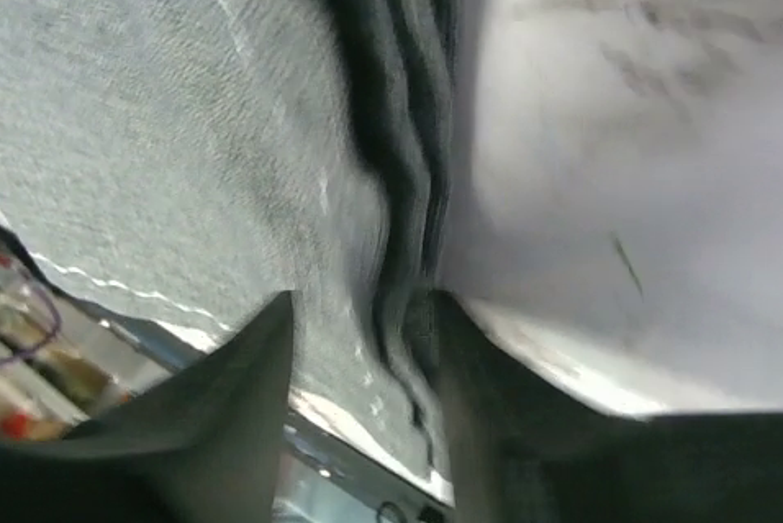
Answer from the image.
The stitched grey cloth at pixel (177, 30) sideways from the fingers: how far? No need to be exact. 4 cm left
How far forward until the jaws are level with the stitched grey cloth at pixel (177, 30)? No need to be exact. 3 cm
